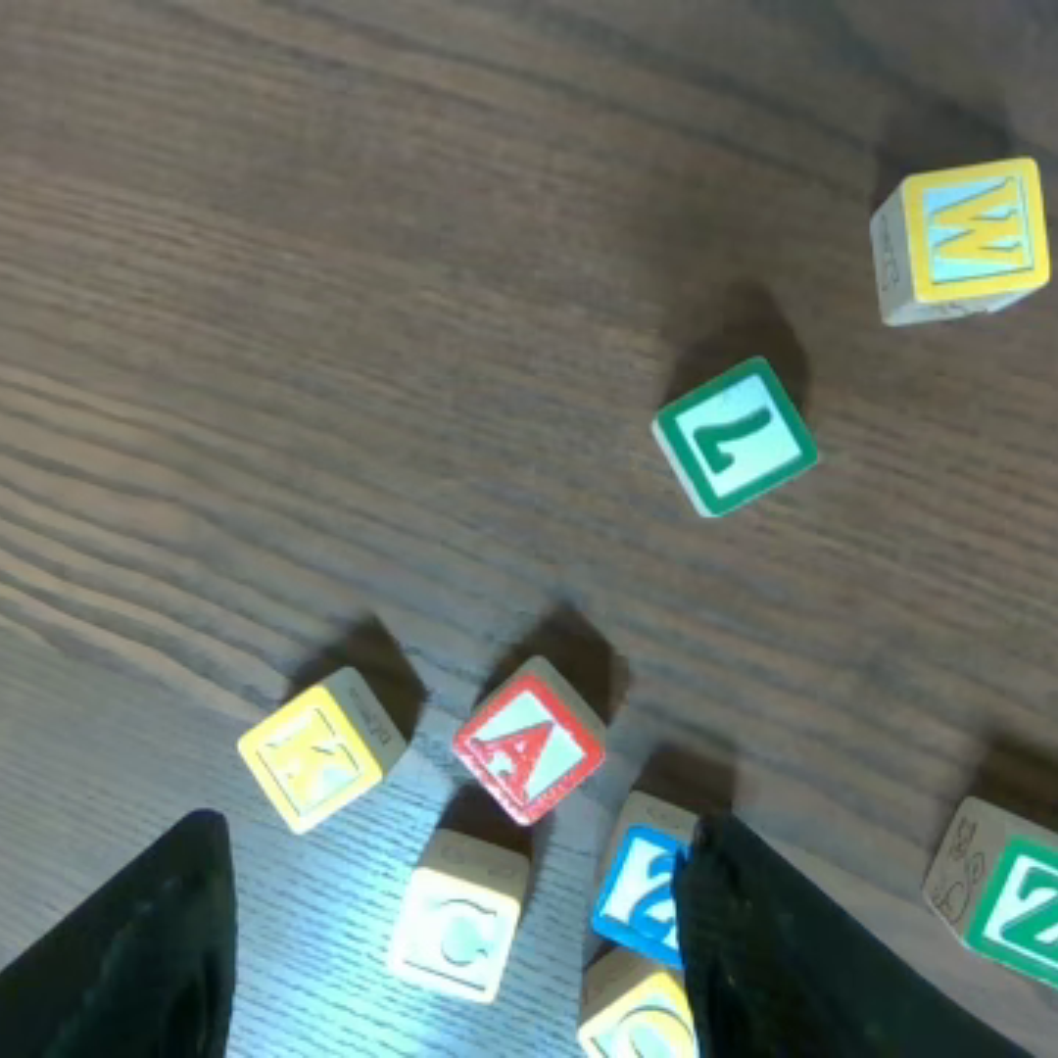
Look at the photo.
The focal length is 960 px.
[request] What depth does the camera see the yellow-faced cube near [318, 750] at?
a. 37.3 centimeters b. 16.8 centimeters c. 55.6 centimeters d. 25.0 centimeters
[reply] d
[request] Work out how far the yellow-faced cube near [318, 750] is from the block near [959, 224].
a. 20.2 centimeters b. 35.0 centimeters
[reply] a
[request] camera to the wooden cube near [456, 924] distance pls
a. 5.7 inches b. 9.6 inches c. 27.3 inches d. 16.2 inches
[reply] b
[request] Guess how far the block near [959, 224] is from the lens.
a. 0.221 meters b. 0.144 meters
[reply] a
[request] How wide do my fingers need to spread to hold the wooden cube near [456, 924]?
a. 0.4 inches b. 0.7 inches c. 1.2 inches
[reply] c
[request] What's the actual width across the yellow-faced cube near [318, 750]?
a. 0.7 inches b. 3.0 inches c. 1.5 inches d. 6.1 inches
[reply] c
